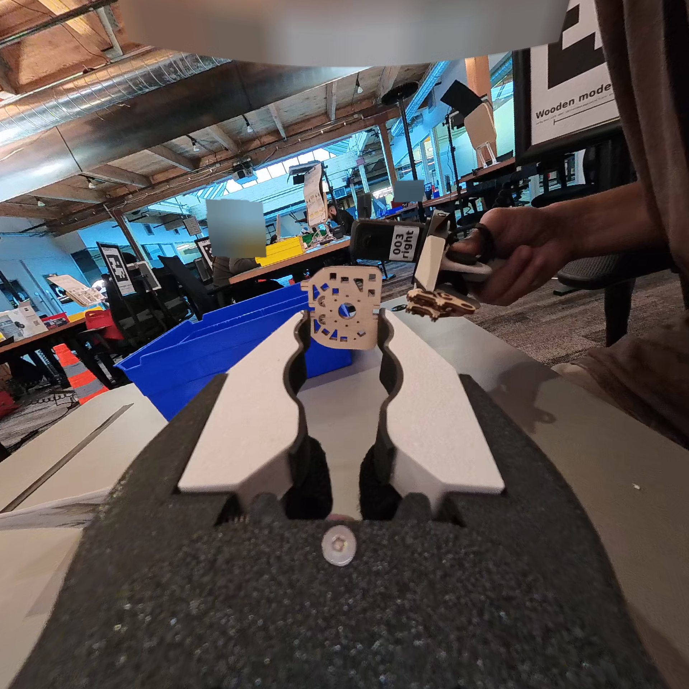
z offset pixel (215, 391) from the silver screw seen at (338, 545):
0.04 meters
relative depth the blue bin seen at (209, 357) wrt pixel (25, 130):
-2.61 meters
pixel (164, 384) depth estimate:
0.37 meters
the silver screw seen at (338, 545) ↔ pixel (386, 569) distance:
0.01 meters
